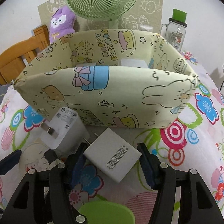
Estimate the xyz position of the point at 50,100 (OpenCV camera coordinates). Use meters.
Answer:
(-0.066, -0.013, 0.100)

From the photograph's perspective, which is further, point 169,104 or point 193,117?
point 193,117

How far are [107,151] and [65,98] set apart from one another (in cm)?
6.4

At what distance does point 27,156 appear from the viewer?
0.341 ft

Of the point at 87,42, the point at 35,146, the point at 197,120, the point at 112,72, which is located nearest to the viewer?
the point at 112,72

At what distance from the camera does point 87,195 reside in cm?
10.0

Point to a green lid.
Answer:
(106, 213)

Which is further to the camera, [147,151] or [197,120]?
[197,120]

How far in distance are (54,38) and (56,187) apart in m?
0.511

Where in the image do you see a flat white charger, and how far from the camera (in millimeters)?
[113,158], 92 millimeters

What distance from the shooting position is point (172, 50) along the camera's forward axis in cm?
10.7

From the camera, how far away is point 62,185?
52 mm

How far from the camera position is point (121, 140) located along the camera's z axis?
102 mm

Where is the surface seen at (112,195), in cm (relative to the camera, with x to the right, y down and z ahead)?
(0.1, 10.2, 10.0)

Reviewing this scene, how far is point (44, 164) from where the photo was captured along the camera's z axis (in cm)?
10.2

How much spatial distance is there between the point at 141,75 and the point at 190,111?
0.161 metres

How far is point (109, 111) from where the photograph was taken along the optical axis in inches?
4.33

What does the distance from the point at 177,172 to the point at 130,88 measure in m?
0.080

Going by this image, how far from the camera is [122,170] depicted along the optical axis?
0.085 m

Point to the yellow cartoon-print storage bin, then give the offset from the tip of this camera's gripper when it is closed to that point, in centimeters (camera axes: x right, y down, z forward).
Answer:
(104, 96), offset (-0.8, -5.7, -3.7)
